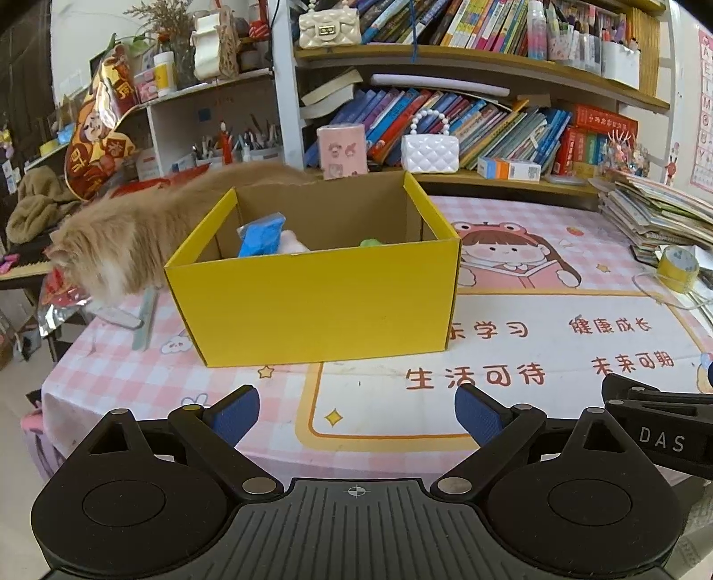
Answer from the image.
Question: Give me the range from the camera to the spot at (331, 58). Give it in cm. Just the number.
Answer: 59.2

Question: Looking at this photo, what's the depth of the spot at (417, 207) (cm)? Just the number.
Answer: 35.5

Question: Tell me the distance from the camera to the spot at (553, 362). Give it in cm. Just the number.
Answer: 29.1

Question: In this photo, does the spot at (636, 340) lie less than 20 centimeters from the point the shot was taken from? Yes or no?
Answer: no

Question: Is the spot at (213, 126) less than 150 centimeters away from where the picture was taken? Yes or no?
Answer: yes

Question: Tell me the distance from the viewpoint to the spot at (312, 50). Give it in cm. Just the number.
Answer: 52.9

